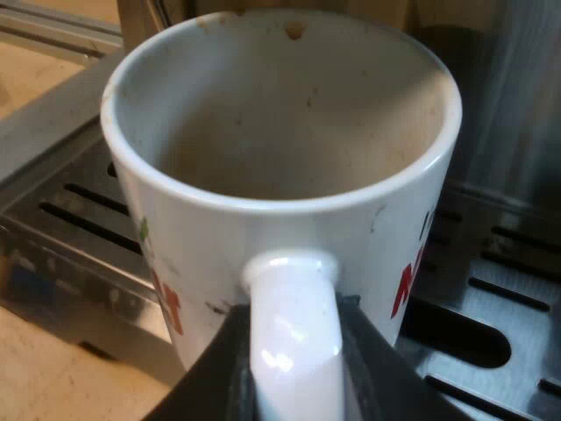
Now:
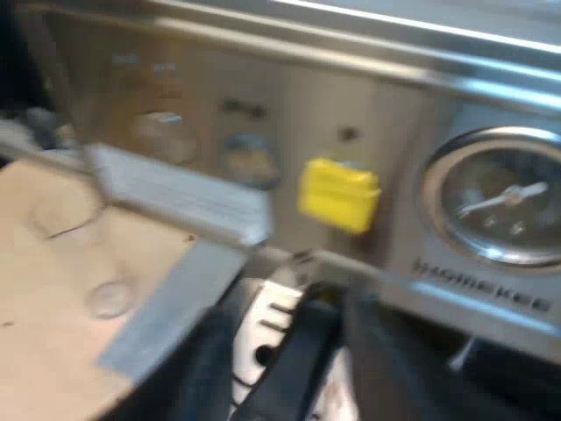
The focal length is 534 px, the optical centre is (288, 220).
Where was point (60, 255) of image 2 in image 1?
out of view
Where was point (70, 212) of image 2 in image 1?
[9, 72]
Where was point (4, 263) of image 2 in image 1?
out of view
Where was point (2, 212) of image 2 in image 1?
out of view
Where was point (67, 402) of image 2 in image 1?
out of view
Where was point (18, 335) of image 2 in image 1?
out of view
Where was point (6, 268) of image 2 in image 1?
out of view
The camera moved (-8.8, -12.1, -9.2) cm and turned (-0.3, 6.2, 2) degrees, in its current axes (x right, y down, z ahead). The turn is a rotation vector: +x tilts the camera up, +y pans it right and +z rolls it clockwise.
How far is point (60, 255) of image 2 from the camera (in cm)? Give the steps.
Match in image 1: out of view, so can't triangulate
Depth by eye ≈ 51.4 cm
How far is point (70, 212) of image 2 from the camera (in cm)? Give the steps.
Match in image 1: (9, 72)
Lens distortion: small
Without the rotation = (9, 72) rotated by (0.3, -6.2, -2) degrees = (-75, 71)
Disparity in x = -75 − 70 = -145 px
Pixels from centre = -75 − 288 = -363 px
Depth = (focal length × move right − pixels from centre × move ahead) ÷ disparity = (534 × (-8.8) − (-363) × (-9.2)) ÷ (-145) = (-4699.2 − 3339.6) ÷ (-145) = -8038.8 ÷ (-145) = 55.4 cm
